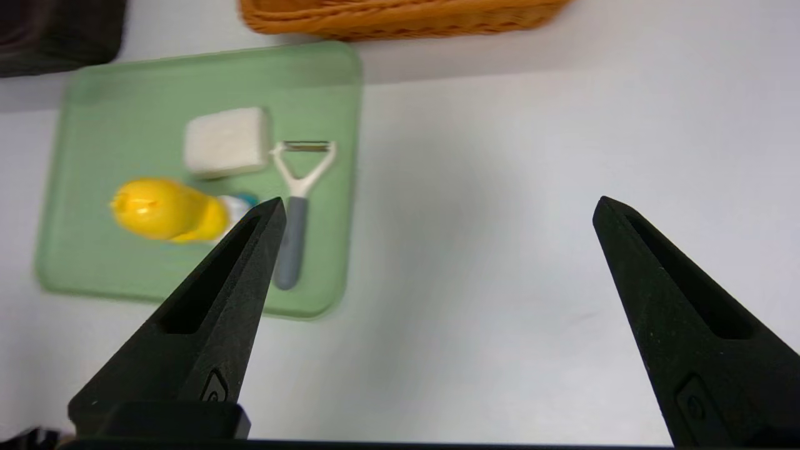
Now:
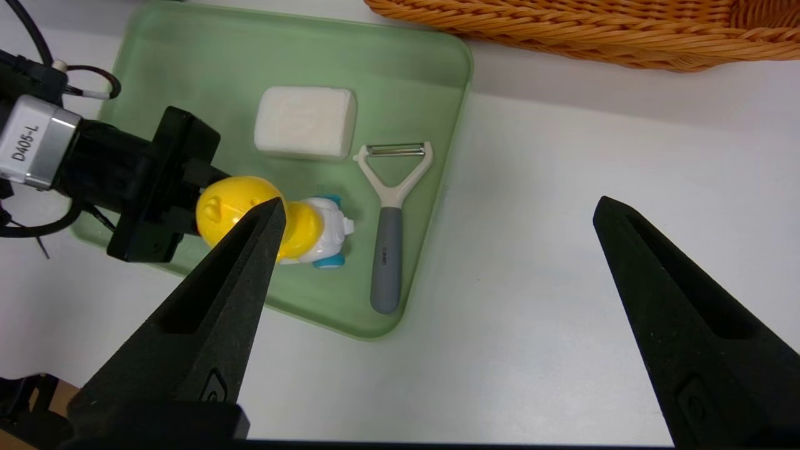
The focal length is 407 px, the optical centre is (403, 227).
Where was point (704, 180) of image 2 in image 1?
[568, 115]
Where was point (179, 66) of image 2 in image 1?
[113, 120]
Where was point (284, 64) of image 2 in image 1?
[203, 98]
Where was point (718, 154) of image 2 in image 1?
[575, 90]
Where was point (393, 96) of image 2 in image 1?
[299, 104]
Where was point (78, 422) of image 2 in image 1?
on the gripper
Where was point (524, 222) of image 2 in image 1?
[428, 185]
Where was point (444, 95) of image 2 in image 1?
[341, 93]
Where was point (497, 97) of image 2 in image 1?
[386, 84]
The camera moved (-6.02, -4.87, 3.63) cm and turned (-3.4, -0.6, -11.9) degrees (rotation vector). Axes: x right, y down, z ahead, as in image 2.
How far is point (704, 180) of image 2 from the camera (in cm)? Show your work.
Match in image 1: (568, 115)
Lens distortion: small
With the camera's turn undone = (568, 115) rotated by (3.4, 0.6, 11.9) degrees = (598, 126)
Parallax in x = 598 - 704 = -106 px
Pixels from centre = 598 - 403 = 195 px
Depth = (focal length * move right - pixels from centre * move ahead) / parallax = (407 * (-6.02) - 195 * 3.63) / (-106) = (-2450.14 - 707.85) / (-106) = -3157.99 / (-106) = 29.8 cm
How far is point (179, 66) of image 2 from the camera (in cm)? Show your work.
Match in image 1: (113, 120)
Lens distortion: small
With the camera's turn undone = (113, 120) rotated by (3.4, 0.6, 11.9) degrees = (144, 36)
Parallax in x = 144 - 179 = -35 px
Pixels from centre = 144 - 403 = -259 px
Depth = (focal length * move right - pixels from centre * move ahead) / parallax = (407 * (-6.02) - (-259) * 3.63) / (-35) = (-2450.14 - (-940.17)) / (-35) = -1509.97 / (-35) = 43.1 cm
